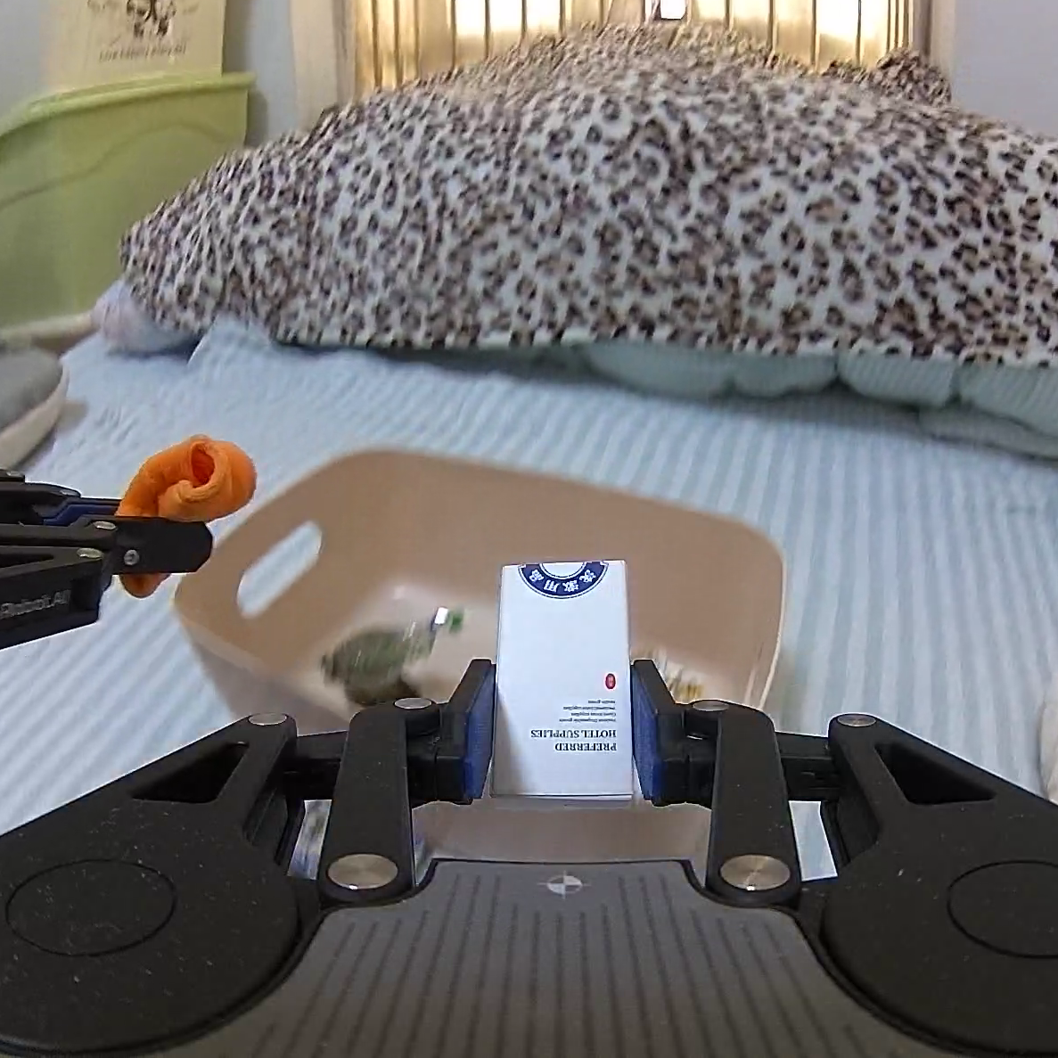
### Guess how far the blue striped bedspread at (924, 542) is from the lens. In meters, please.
0.510 m

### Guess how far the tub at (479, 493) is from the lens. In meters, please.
0.425 m

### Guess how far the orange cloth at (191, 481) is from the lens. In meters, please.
0.189 m

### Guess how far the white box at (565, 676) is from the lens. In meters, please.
0.127 m

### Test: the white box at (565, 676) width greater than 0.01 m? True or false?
true

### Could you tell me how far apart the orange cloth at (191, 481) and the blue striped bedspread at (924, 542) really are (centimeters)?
53.4 cm

